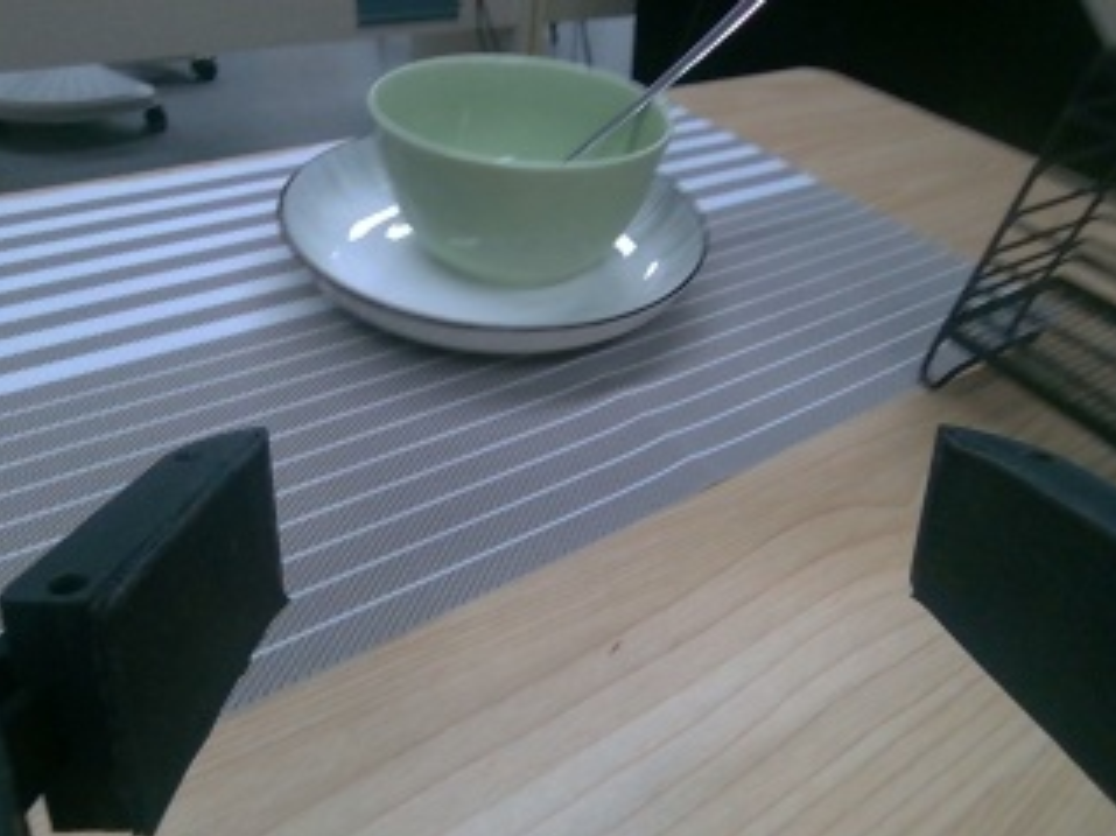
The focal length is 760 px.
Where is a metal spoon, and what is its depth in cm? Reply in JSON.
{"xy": [708, 43], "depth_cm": 31.5}
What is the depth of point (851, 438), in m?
0.28
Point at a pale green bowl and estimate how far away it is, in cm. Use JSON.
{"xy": [516, 215], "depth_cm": 27.4}
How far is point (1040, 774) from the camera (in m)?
0.19
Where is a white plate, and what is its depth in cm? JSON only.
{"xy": [418, 316], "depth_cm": 25.9}
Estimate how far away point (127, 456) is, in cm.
24.5
